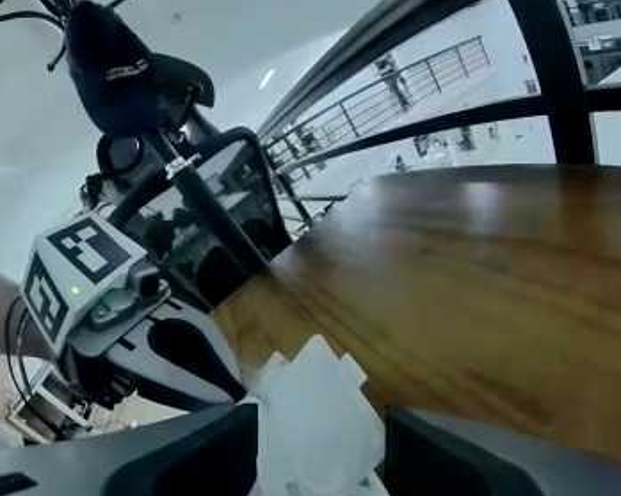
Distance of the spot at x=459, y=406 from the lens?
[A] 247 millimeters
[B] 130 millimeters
B
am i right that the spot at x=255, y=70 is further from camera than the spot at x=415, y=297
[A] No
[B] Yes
B
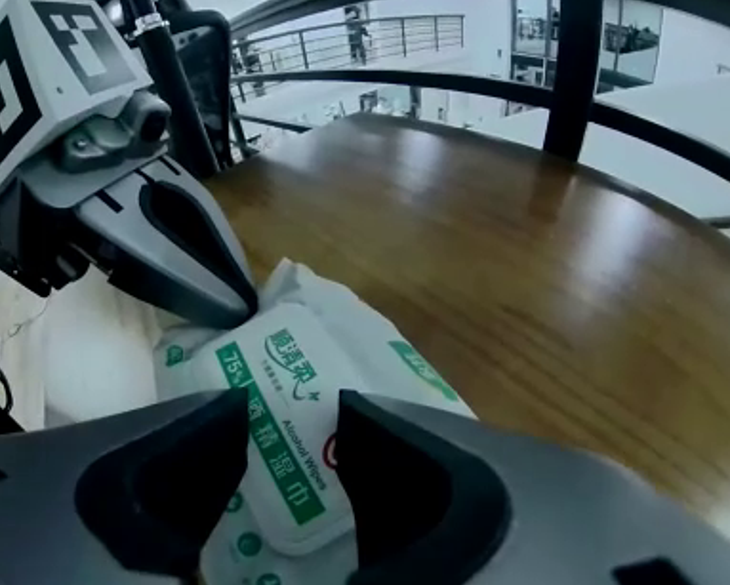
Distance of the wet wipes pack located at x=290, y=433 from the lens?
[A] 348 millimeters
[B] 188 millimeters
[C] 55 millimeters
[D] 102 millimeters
D
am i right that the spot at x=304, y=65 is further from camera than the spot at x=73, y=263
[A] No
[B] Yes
B
